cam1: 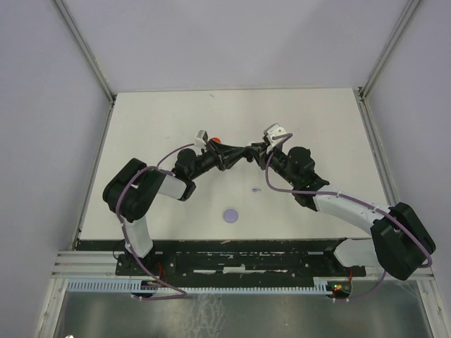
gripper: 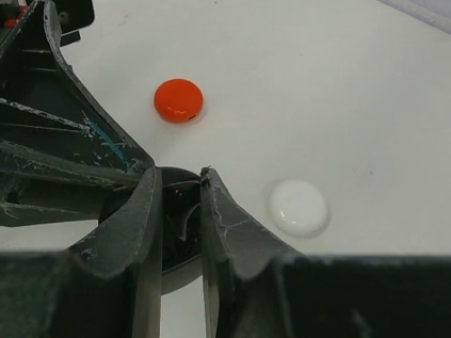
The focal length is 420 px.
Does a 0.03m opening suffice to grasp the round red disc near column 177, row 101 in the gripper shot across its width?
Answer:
Nope
